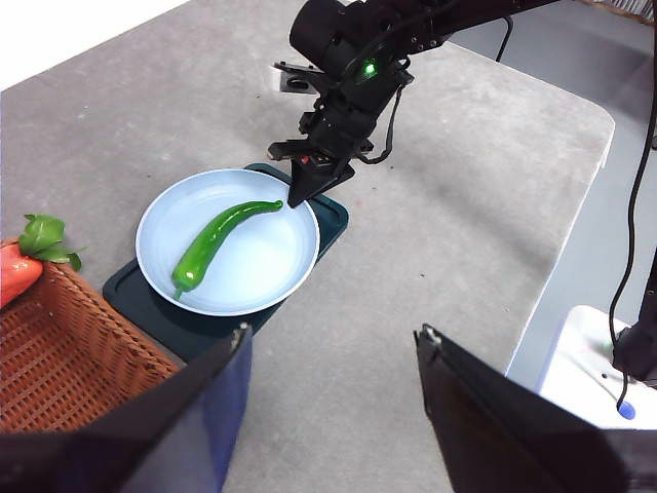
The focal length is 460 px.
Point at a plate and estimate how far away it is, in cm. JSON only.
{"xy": [258, 278], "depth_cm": 52.4}
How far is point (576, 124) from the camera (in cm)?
75.8
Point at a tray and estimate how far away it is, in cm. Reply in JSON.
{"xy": [139, 293], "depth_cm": 49.8}
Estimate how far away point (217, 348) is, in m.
0.11
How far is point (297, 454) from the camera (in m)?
0.42
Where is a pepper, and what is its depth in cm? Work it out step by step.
Pixel: (217, 241)
Opposite edges: (173, 282), (259, 201)
Size in pixels = sqrt((259 - 173)^2 + (282 - 201)^2) = 118 px
Physical size: about 14.2 cm
Distance = focal length * physical size / size in pixels = 460 * 14.2 / 118 = 55.4 cm
